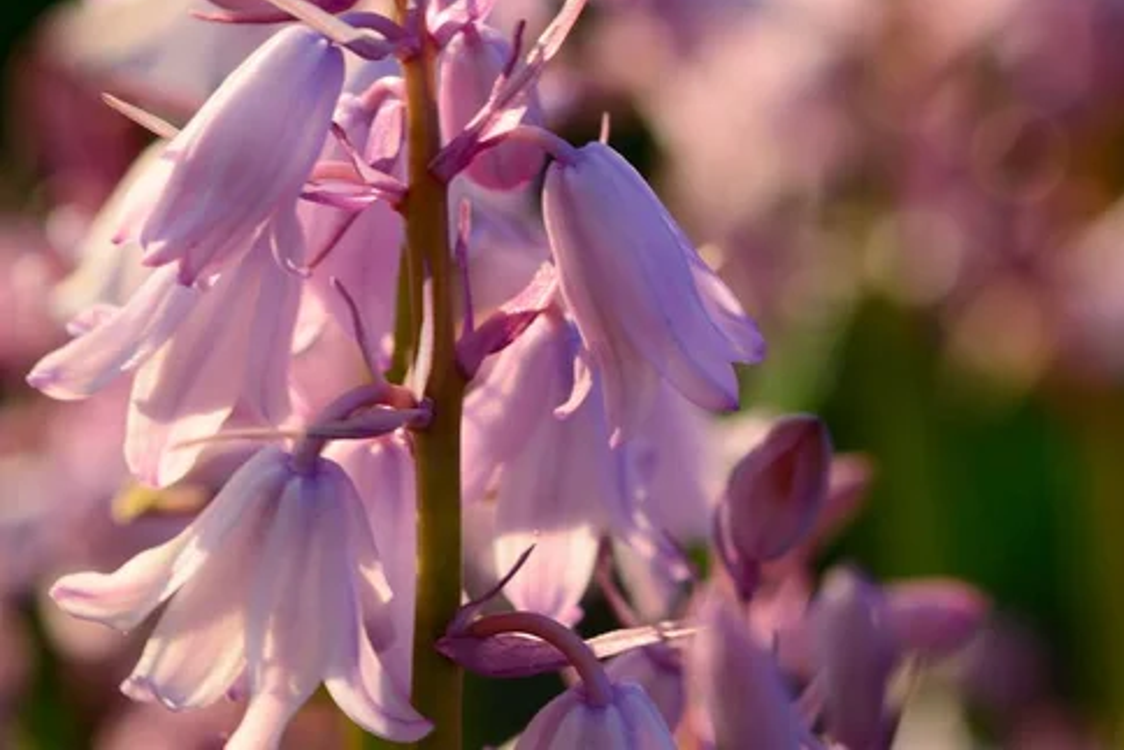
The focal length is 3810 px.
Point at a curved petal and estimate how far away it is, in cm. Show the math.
Pixel: (117, 340)
Endpoints: (45, 393), (191, 289)
Size in the image = √((191 - 45)² + (393 - 289)²) = 179 px
True size ≈ 1.1 cm
Distance from the camera = focal length · true size / size in the image = 3810 · 1.1 / 179 = 23.4 cm
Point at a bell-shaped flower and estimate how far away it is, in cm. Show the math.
Pixel: (544, 470)
Endpoints: (528, 328), (565, 621)
Size in the image = √((565 - 528)² + (621 - 328)²) = 295 px
True size ≈ 1.9 cm
Distance from the camera = focal length · true size / size in the image = 3810 · 1.9 / 295 = 24.5 cm
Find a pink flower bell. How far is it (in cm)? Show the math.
Pixel: (639, 289)
Endpoints: (565, 159), (709, 409)
Size in the image = √((709 - 565)² + (409 - 159)²) = 289 px
True size ≈ 1.7 cm
Distance from the camera = focal length · true size / size in the image = 3810 · 1.7 / 289 = 22.4 cm
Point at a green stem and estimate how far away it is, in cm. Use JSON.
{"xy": [440, 368], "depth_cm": 22.5}
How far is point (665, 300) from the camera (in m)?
0.222
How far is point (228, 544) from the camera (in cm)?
22.2
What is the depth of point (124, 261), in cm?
25.9
